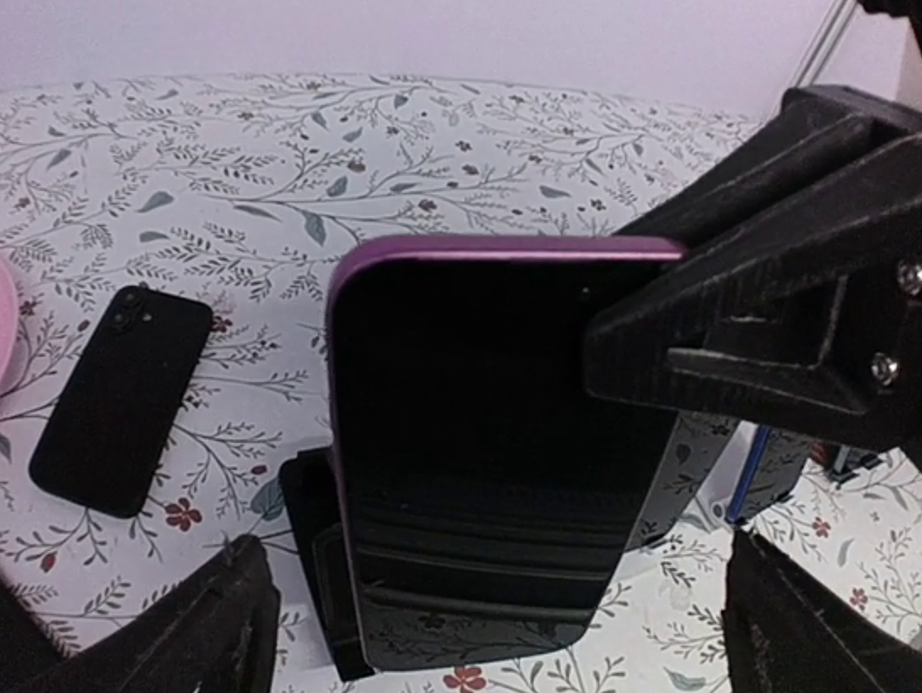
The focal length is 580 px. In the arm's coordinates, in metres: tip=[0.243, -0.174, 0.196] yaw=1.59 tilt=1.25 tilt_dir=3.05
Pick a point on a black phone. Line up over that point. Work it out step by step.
Black phone: at (95, 458)
Spot straight below the gripper: (428, 631)
Gap right in the picture ≈ -0.164 m
Gap up in the picture ≈ 0.076 m
Picture right, in the arm's axes = (cos(yaw), sin(yaw)) = (cos(1.59), sin(1.59)) = (-0.019, 1.000)
Picture up, in the arm's axes = (-sin(yaw), cos(yaw)) = (-1.000, -0.019)
Move = gap right × picture right + gap up × picture up = -0.164 × (-0.019, 1.000) + 0.076 × (-1.000, -0.019) = (-0.073, -0.165) m
Goal = tip + move = (0.243, -0.174) + (-0.073, -0.165) = (0.170, -0.339) m
Distance to move = √((-0.073)² + (-0.165)²) = 0.180 m
Lined up before moving (within 0.02 m)? 0.180 ≥ 0.02, so no
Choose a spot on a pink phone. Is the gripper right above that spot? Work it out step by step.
Pink phone: at (493, 484)
Spot straight below the gripper: (428, 631)
Gap right in the picture ≈ 0.000 m
Gap up in the picture ≈ 0.021 m
Picture right, in the arm's axes = (cos(yaw), sin(yaw)) = (cos(1.59), sin(1.59)) = (-0.019, 1.000)
Picture up, in the arm's axes = (-sin(yaw), cos(yaw)) = (-1.000, -0.019)
Move = gap right × picture right + gap up × picture up = 0.000 × (-0.019, 1.000) + 0.021 × (-1.000, -0.019) = (-0.021, 0.000) m
Goal = tip + move = (0.243, -0.174) + (-0.021, 0.000) = (0.222, -0.174) m
Distance to move = √((-0.021)² + 0.000²) = 0.021 m
Lined up (within 0.02 m)? 0.021 ≥ 0.02, so no
